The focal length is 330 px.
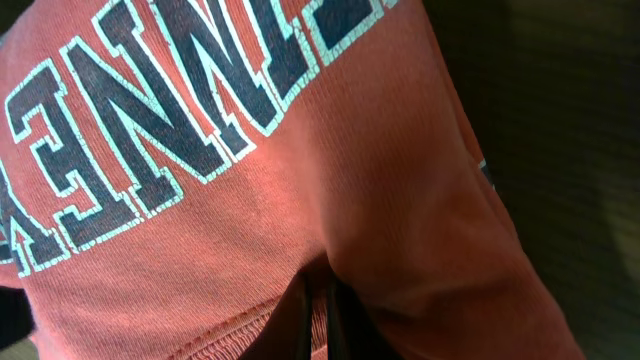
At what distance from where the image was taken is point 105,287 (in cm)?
9.8

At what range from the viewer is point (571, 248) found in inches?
3.72

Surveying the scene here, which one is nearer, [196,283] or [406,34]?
[406,34]

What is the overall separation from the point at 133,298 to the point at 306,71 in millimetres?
85

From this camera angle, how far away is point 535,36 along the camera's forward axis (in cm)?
8.3

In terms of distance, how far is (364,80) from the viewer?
71 mm

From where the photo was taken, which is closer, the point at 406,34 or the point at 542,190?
the point at 406,34

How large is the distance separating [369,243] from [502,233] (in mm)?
35

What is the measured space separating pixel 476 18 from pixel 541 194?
0.174 ft

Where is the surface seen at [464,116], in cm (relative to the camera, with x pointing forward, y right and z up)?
(8.5, 3.9, 1.6)

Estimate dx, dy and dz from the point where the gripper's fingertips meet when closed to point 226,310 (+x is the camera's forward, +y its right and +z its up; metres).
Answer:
(0.003, -0.027, -0.005)

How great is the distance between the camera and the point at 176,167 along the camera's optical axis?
0.087m

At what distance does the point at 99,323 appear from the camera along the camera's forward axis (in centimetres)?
10.1

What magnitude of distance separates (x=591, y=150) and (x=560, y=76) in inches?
0.86

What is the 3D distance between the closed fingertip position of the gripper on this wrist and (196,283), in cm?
3.5

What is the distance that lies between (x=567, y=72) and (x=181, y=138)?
0.102 m

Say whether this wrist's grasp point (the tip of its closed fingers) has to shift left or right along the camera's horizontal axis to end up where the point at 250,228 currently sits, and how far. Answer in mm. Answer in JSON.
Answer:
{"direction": "left", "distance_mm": 18}

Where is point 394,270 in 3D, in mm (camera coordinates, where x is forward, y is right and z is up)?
(82, 20, -23)

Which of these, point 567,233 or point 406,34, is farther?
point 567,233

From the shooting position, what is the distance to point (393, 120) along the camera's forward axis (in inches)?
2.89

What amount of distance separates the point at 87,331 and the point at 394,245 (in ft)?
0.329

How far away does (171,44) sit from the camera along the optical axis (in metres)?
0.079

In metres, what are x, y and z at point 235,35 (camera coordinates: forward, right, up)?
(0.072, -0.018, 0.032)

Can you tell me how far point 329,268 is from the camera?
9.2 centimetres
